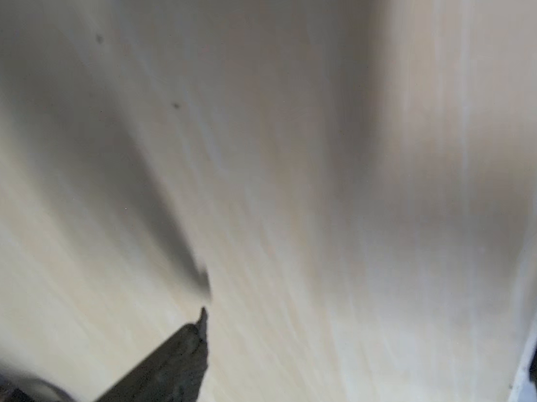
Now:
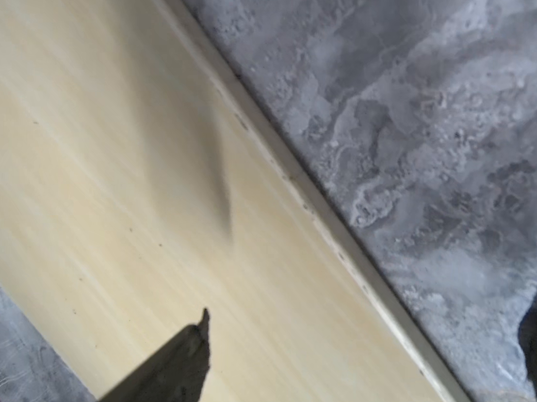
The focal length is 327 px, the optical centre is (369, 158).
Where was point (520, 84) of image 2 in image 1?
moved
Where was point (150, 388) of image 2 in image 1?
on the gripper
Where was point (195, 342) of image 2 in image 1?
on the gripper
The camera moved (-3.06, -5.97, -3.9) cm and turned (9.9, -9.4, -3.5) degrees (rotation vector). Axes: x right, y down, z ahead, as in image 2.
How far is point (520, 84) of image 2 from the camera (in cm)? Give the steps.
Match in image 1: it moved, so can't triangulate
Depth by eye ≈ 7.6 cm
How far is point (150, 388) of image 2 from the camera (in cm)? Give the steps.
Match in image 1: it moves with the camera, so can't triangulate
Depth by eye ≈ 7.4 cm
